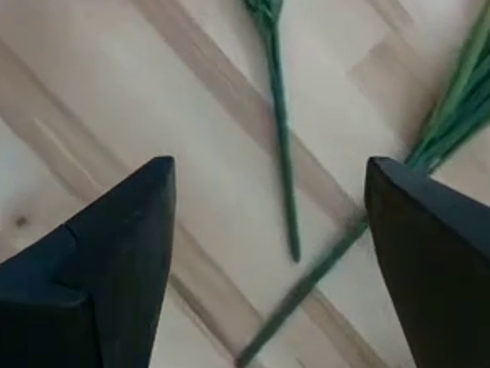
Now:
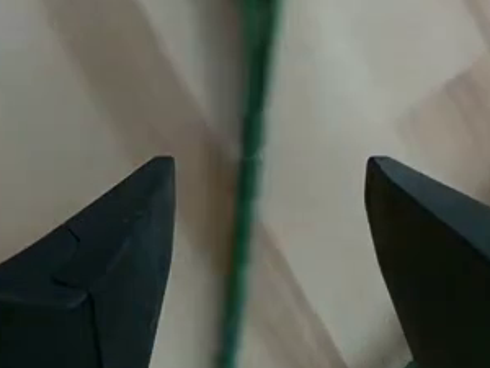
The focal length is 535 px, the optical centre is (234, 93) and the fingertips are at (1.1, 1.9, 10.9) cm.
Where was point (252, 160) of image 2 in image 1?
[279, 102]
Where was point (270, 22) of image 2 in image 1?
[274, 37]
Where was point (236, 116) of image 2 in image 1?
[267, 83]
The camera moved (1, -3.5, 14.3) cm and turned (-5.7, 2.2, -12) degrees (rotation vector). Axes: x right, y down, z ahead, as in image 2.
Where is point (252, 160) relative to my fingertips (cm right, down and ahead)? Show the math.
Same point in image 1: (279, 102)
Lens distortion: small
With the camera's turn undone = (279, 102) rotated by (5.7, -2.2, 12) degrees = (261, 56)
Parallax in y = 56 - 160 = -104 px
Pixels from centre = 56 - 93 = -37 px
Depth = (focal length * move down - pixels from centre * move ahead) / parallax = (535 * (-3.5) - (-37) * 14.3) / (-104) = (-1872.5 - (-529.1)) / (-104) = -1343.4 / (-104) = 12.9 cm
Right of the camera = (x - centre x) * depth / focal length = (252 - 234) * 12.9 / 535 = 0.4 cm
Down from the camera = (y - centre y) * depth / focal length = (160 - 93) * 12.9 / 535 = 1.6 cm
Offset = (right, down, depth) - fingertips = (0.4, 1.6, 12.9) - (1.1, 1.9, 10.9) = (-0.7, -0.3, 2.0) cm
Is that point where the fingertips would close? no
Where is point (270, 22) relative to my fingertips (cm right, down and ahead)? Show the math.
Same point in image 1: (274, 37)
Lens distortion: small
With the camera's turn undone = (274, 37) rotated by (5.7, -2.2, 12) degrees = (270, -9)
Parallax in y = -9 - 22 = -31 px
Pixels from centre = -9 - 93 = -102 px
Depth = (focal length * move down - pixels from centre * move ahead) / parallax = (535 * (-3.5) - (-102) * 14.3) / (-31) = (-1872.5 - (-1458.6)) / (-31) = -413.9 / (-31) = 13.4 cm
Right of the camera = (x - centre x) * depth / focal length = (270 - 234) * 13.4 / 535 = 0.9 cm
Down from the camera = (y - centre y) * depth / focal length = (22 - 93) * 13.4 / 535 = -1.8 cm
Offset = (right, down, depth) - fingertips = (0.9, -1.8, 13.4) - (1.1, 1.9, 10.9) = (-0.2, -3.7, 2.5) cm
Is that point where the fingertips would close? no
